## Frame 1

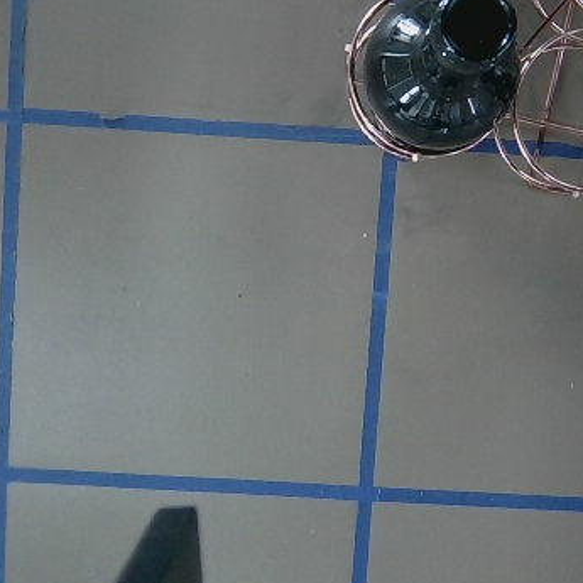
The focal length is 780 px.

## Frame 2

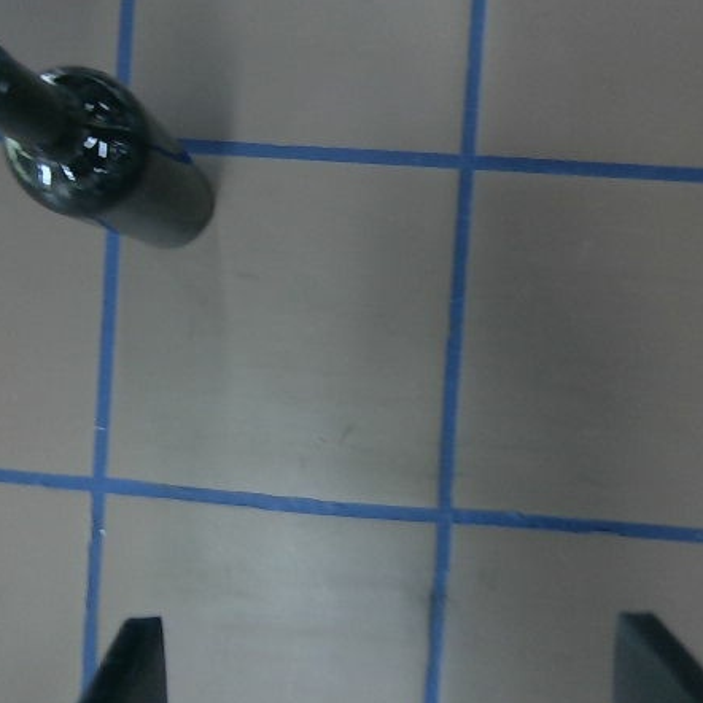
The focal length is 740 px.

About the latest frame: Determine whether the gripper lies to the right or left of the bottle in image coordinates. right
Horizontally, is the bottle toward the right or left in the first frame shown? right
